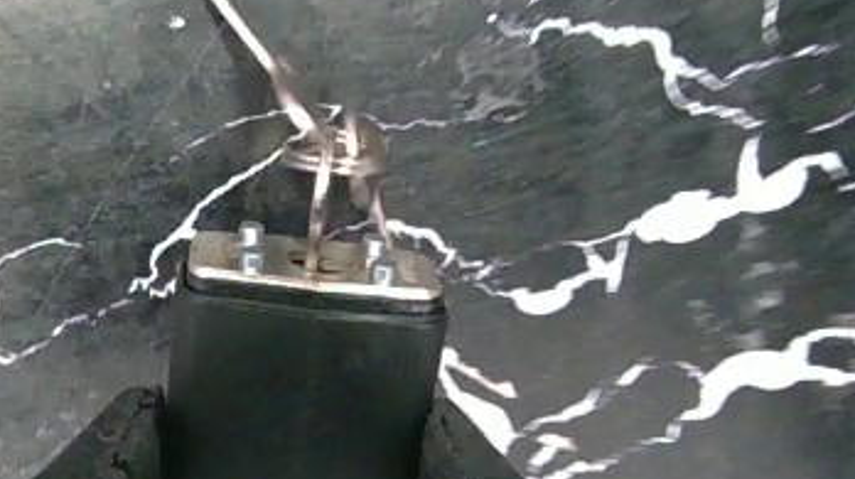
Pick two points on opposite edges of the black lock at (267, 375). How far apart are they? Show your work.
Real span ≈ 3.2 cm
Endpoints: (171, 363), (432, 396)
Span in the image = √((432 − 171)² + (396 − 363)²) = 263 px
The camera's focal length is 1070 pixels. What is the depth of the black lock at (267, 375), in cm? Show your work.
Depth = focal length × real span / span in the image = 1070 × 3.2 / 263 = 13.0 cm
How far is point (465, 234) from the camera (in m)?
0.169
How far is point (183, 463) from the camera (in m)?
0.133
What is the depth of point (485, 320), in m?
0.174
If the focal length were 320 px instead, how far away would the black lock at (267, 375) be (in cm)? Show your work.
Depth = focal length × real span / span in the image = 320 × 3.2 / 263 = 3.9 cm
